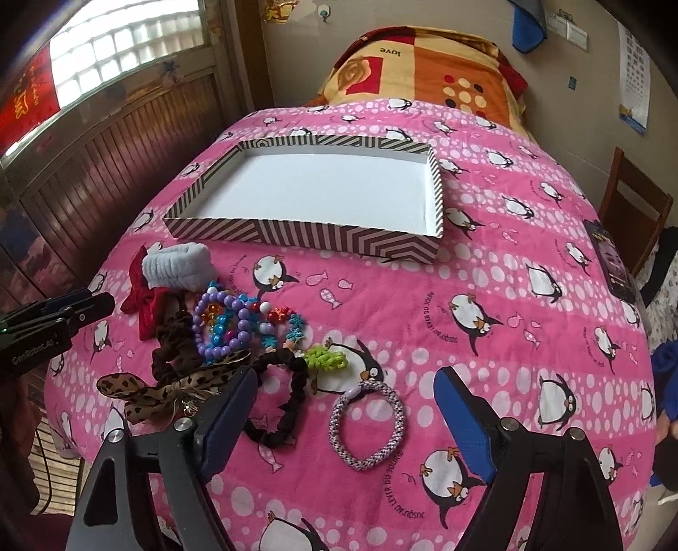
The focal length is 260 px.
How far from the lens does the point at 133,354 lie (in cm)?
20.3

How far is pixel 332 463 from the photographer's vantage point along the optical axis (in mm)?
153

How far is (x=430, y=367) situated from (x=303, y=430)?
10.6cm

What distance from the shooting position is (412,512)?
12.9cm

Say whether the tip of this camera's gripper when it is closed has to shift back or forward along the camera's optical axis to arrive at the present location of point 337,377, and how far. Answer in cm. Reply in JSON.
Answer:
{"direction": "forward", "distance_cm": 6.1}

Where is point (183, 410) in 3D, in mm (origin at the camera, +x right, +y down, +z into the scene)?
(-129, 90, 172)

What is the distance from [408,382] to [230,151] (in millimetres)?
433

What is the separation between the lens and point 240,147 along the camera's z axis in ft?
1.267

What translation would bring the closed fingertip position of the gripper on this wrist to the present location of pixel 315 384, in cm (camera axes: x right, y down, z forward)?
(-2.1, 2.6, 5.9)

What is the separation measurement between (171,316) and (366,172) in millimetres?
313

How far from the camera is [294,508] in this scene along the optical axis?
134mm

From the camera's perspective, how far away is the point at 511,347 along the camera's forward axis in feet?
0.626

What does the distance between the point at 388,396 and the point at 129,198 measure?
2.080ft

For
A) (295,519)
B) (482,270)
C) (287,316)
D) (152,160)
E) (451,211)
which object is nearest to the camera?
(295,519)

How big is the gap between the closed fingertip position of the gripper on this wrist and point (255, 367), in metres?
0.073

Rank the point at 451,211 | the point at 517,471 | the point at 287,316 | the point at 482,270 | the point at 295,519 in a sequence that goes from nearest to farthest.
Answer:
the point at 517,471 → the point at 295,519 → the point at 287,316 → the point at 482,270 → the point at 451,211

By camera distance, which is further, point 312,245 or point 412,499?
point 312,245

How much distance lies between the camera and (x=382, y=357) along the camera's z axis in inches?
7.78

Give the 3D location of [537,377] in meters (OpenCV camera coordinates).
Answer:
(0.172, 0.067, 0.174)

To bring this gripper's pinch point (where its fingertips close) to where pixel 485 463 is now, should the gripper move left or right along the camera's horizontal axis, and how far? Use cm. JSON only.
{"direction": "right", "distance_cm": 4.3}

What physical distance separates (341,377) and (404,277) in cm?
10.9

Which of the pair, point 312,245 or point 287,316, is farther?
point 312,245

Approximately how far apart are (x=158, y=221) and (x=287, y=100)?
2.410ft

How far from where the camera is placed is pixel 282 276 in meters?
0.247

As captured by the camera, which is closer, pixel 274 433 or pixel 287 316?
pixel 274 433

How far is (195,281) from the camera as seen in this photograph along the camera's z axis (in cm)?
22.1

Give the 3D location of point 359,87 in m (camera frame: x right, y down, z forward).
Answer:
(0.043, -0.519, 0.478)
